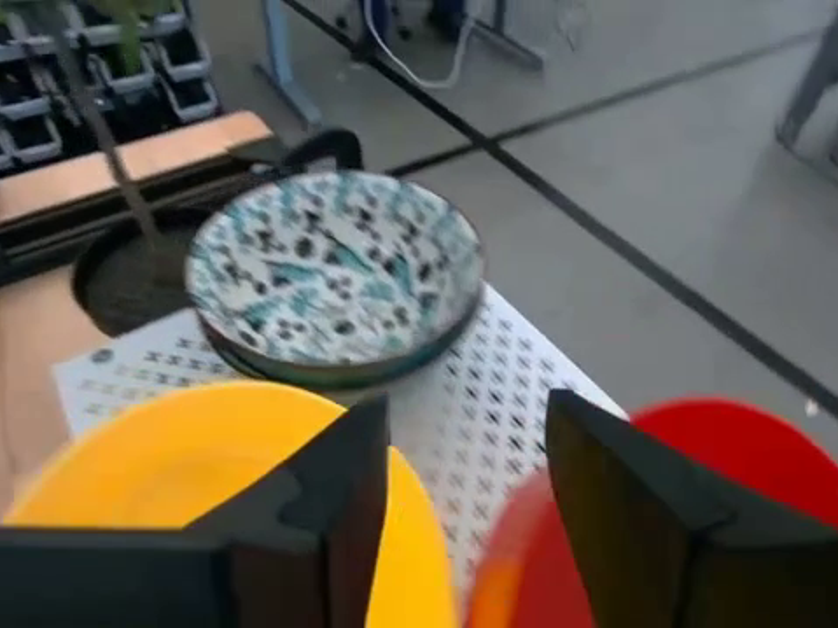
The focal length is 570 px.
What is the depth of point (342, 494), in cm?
6.6
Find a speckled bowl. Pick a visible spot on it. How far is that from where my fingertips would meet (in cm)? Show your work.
Where the fingertips would meet: at (464, 414), depth ≈ 10.9 cm
Speckled bowl: at (333, 270), depth ≈ 28.4 cm
Forward = object depth − fingertip depth = 28.4 − 10.9 = 17.5 cm
Right of the fingertips ≈ -4.8 cm
Down from the fingertips ≈ -4.2 cm
Straight-line distance = √(forward² + right² + down²) = √(17.5² + (-4.8)² + (-4.2)²) = 18.6 cm
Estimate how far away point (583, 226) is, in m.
1.886
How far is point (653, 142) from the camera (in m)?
2.240
